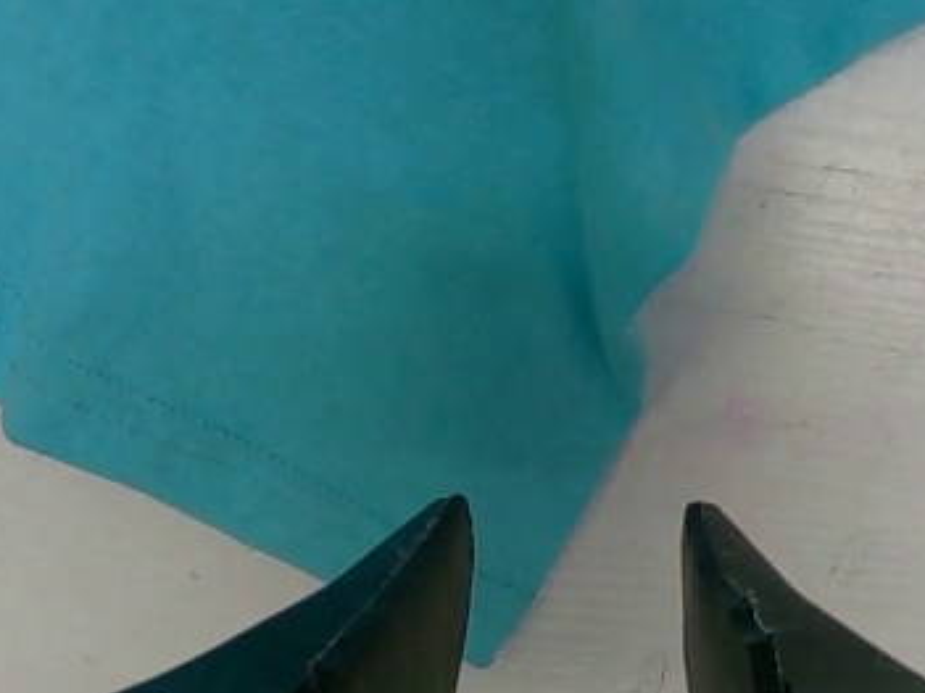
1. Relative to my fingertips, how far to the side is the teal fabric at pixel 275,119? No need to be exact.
5 centimetres to the left.
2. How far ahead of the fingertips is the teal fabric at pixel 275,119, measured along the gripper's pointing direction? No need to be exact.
5 centimetres.
